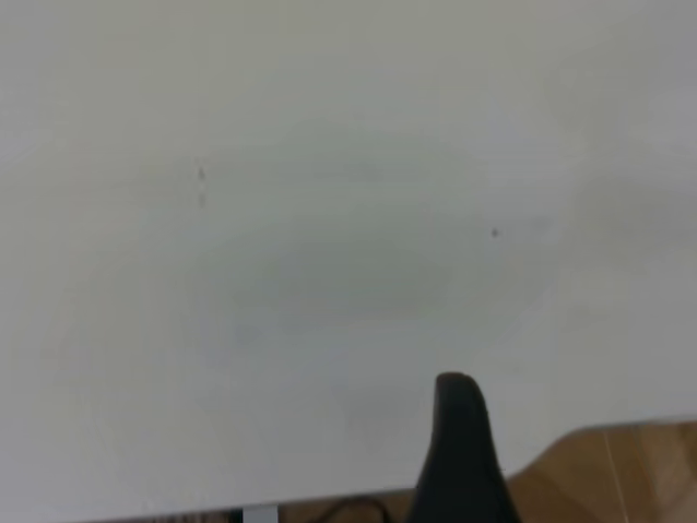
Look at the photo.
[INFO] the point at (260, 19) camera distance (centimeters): 53.8
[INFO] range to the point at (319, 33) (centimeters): 53.0
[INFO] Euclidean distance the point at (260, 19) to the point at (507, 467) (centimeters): 38.3
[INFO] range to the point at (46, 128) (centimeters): 50.8
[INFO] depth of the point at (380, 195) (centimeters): 47.5
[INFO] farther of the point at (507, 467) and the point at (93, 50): point at (93, 50)
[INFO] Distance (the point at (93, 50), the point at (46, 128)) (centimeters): 7.5
